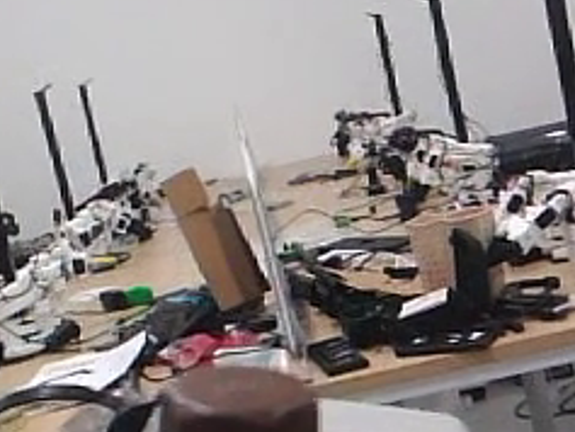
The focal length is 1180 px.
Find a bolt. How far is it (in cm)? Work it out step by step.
Location: (234, 423)
Edges: (161, 423), (316, 423)
Apparent size = 316 - 161 = 155 px
Actual size ≈ 1.4 cm
Depth = focal length · actual size / apparent size = 1180 · 1.4 / 155 = 10.7 cm
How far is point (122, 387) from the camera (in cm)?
198.5
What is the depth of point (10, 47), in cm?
464.3
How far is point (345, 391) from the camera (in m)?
1.787
